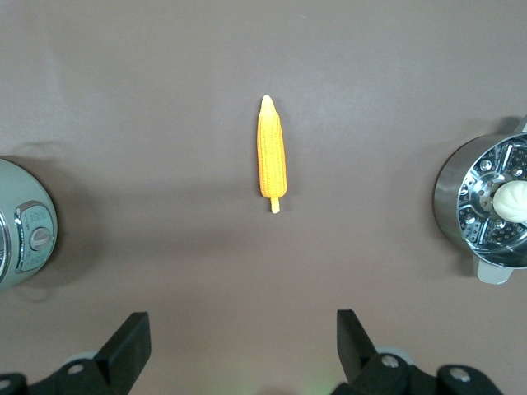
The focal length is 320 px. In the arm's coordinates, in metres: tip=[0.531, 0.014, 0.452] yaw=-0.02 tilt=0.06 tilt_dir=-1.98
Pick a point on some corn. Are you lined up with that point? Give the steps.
Corn: pixel (269, 140)
Going straight down, the gripper lands at: (262, 191)
Offset right in the picture ≈ 0.013 m
Offset up in the picture ≈ 0.092 m
Picture right, in the arm's axes = (cos(yaw), sin(yaw)) = (cos(-0.02), sin(-0.02)) = (1.000, -0.020)
Picture up, in the arm's axes = (-sin(yaw), cos(yaw)) = (0.020, 1.000)
Move = offset right × picture right + offset up × picture up = 0.013 × (1.000, -0.020) + 0.092 × (0.020, 1.000) = (0.015, 0.092) m
Target = tip + move = (0.531, 0.014) + (0.015, 0.092) = (0.546, 0.106) m
Length of the move = √(0.015² + 0.092²) = 0.093 m
Lined up (within 0.02 m)? 0.093 ≥ 0.02, so no
